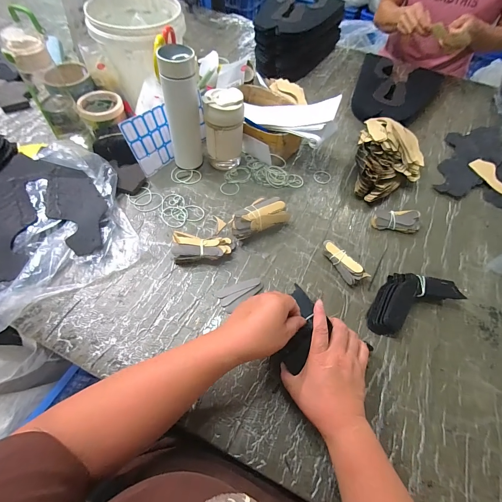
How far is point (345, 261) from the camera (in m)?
0.493
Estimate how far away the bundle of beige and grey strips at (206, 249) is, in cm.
50.5
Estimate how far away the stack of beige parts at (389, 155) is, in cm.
64.6
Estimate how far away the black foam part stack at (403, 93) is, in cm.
80.8
